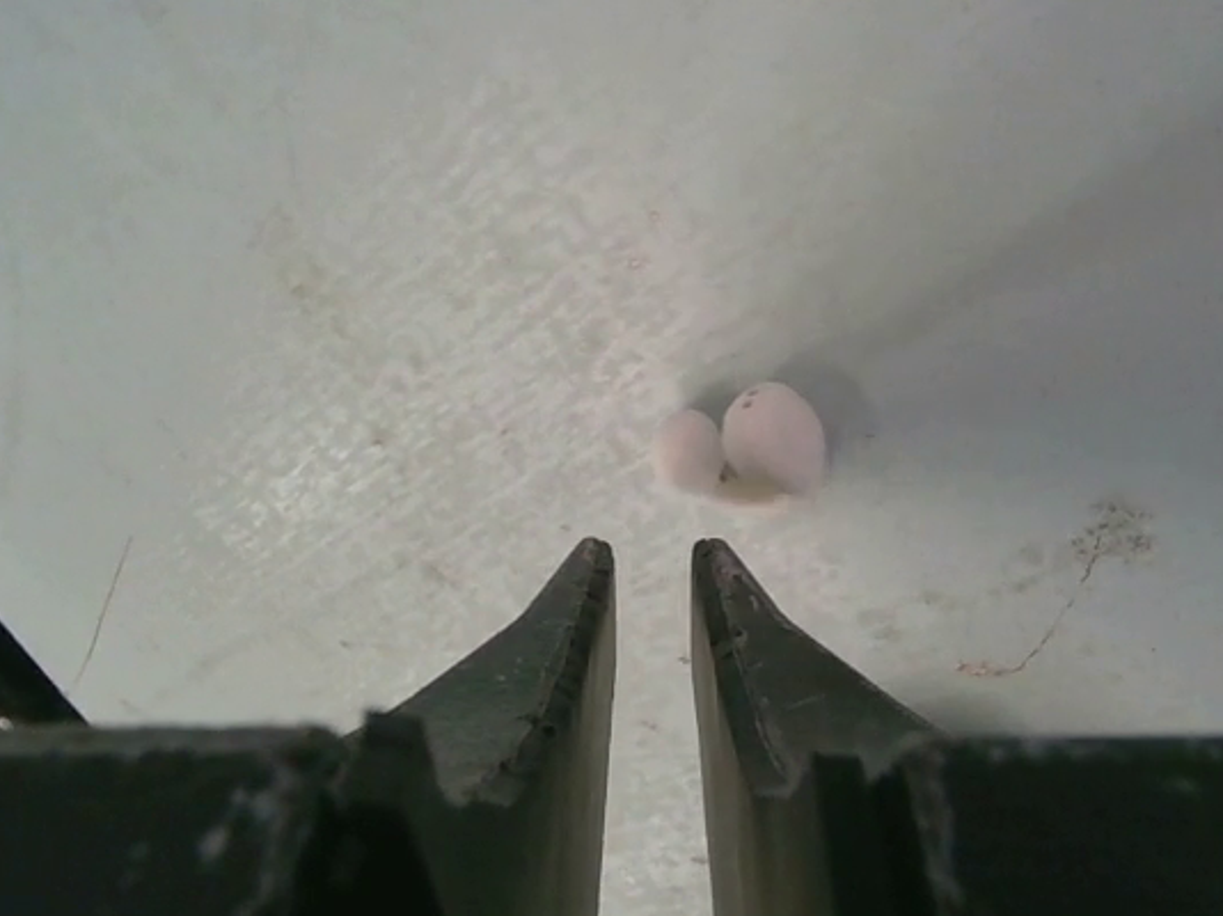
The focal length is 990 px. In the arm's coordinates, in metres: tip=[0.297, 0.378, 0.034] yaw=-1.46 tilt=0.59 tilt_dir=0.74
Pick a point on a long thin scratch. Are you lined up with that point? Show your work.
Long thin scratch: at (129, 539)
Where the gripper would land: (691, 502)
Gap right in the image: about -0.143 m
Gap up in the image: about -0.037 m
Image right, in the arm's axes = (cos(yaw), sin(yaw)) = (cos(-1.46), sin(-1.46)) = (0.111, -0.994)
Image up, in the arm's axes = (-sin(yaw), cos(yaw)) = (0.994, 0.111)
Move = gap right * image right + gap up * image up = -0.143 * (0.111, -0.994) + (-0.037) * (0.994, 0.111) = (-0.053, 0.138) m
New position = tip + move = (0.297, 0.378) + (-0.053, 0.138) = (0.244, 0.516) m
Length of the move = sqrt((-0.053)^2 + 0.138^2) = 0.148 m
Lined up (within 0.02 m)? 0.148 >= 0.02, so no
